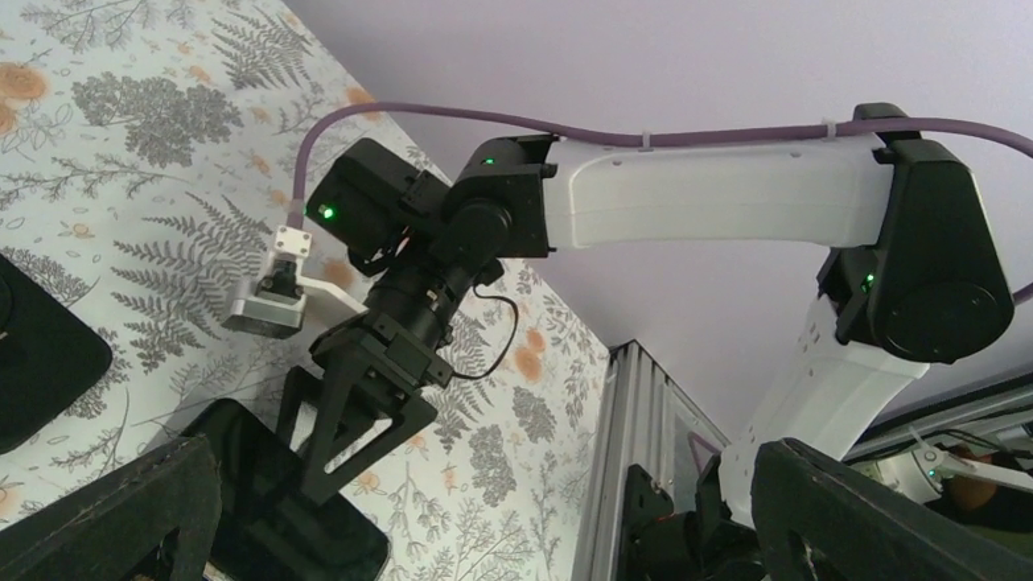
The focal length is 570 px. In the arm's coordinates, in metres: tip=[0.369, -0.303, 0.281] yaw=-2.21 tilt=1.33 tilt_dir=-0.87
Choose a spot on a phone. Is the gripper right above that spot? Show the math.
Phone: pixel (288, 540)
Going straight down, the gripper lands: below the picture
Gap right in the picture ≈ 0.084 m
Gap up in the picture ≈ 0.081 m
Picture right, in the arm's axes = (cos(yaw), sin(yaw)) = (cos(-2.21), sin(-2.21)) = (-0.597, -0.803)
Picture up, in the arm's axes = (-sin(yaw), cos(yaw)) = (0.803, -0.597)
Move = gap right * picture right + gap up * picture up = 0.084 * (-0.597, -0.803) + 0.081 * (0.803, -0.597) = (0.015, -0.116) m
Goal = tip + move = (0.369, -0.303) + (0.015, -0.116) = (0.384, -0.419) m
Distance to move = sqrt(0.015^2 + (-0.116)^2) = 0.117 m
Lined up (within 0.02 m)? 0.117 >= 0.02, so no
